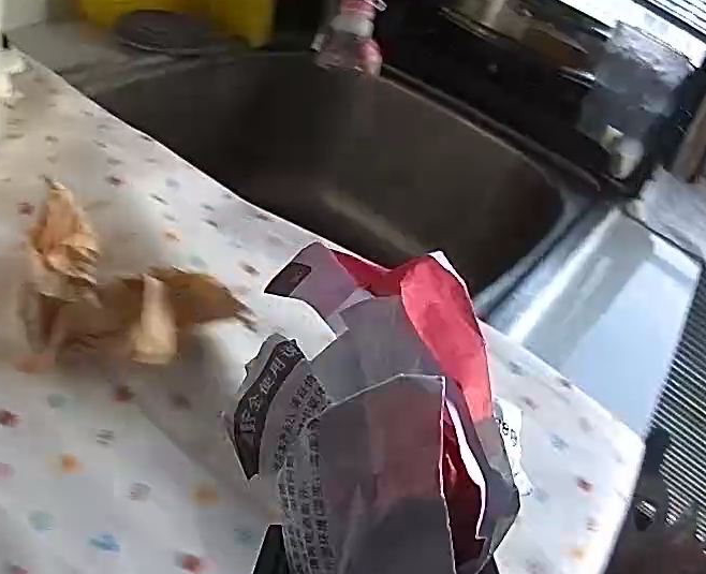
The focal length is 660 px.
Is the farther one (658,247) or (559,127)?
(559,127)

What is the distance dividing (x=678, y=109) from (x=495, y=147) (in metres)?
0.164

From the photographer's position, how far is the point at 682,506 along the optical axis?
2.853ft

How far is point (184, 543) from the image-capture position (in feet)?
0.638

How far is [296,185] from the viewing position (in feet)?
2.084

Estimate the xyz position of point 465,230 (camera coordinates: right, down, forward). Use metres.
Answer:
(0.101, -0.053, 0.591)

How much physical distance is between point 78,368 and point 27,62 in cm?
28.9

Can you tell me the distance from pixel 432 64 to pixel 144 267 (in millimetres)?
419

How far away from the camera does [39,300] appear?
0.738 ft

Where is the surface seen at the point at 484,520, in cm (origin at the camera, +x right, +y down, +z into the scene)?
(2.1, 3.6, 9.7)

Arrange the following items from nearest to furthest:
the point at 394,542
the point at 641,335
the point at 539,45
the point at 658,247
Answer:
the point at 394,542, the point at 641,335, the point at 658,247, the point at 539,45

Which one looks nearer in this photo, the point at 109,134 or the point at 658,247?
the point at 109,134

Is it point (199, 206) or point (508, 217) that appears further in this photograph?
point (508, 217)

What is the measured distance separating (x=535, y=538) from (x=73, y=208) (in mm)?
230

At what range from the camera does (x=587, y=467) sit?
270mm

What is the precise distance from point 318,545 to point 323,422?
0.019m

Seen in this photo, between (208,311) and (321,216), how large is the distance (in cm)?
40.2

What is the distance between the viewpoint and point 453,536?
0.095 meters

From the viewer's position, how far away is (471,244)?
58.4 centimetres

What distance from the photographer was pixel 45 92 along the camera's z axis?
14.70 inches

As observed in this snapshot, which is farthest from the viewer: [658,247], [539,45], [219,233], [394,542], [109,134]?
[539,45]

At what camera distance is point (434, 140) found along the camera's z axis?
0.587 metres

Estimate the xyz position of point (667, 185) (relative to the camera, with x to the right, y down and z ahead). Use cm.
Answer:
(31.2, -11.0, 60.4)
